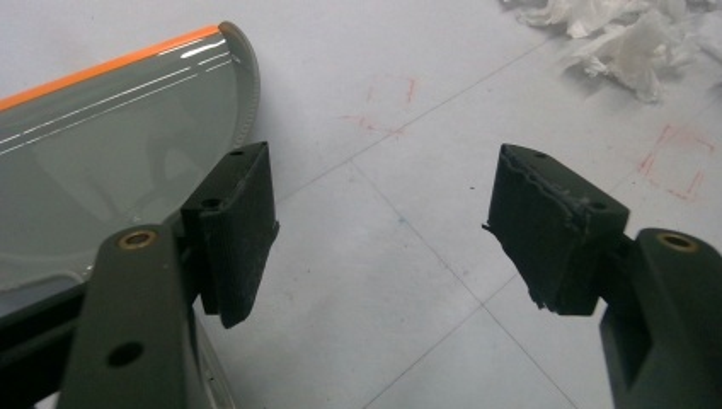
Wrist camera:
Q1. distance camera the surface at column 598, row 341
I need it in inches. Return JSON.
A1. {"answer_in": 5.6}

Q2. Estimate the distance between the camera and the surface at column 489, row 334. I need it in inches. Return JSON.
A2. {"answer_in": 5.7}

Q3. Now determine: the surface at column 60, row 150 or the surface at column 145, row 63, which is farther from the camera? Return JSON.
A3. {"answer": "surface at column 145, row 63"}

